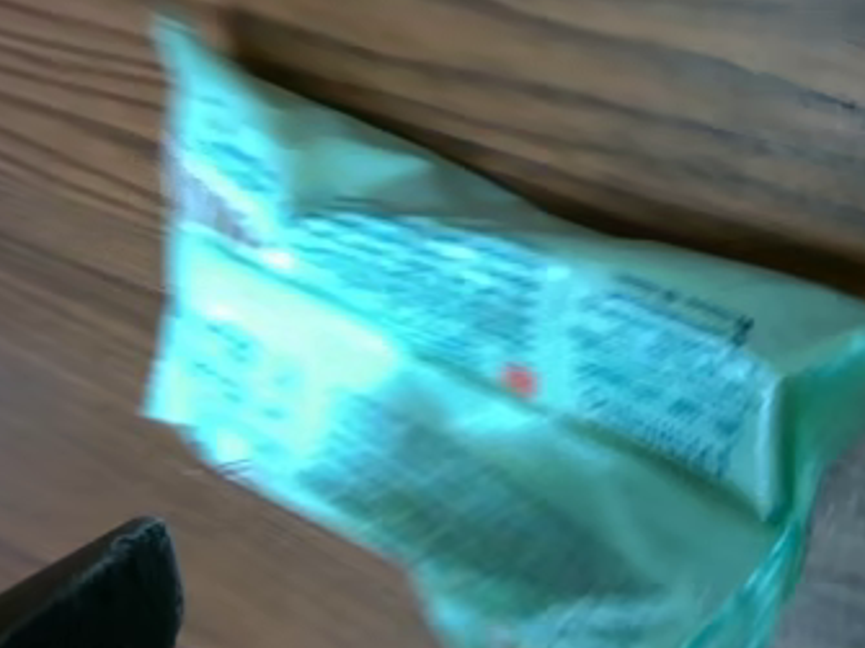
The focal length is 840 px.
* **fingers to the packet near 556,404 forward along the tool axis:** 2.4 centimetres
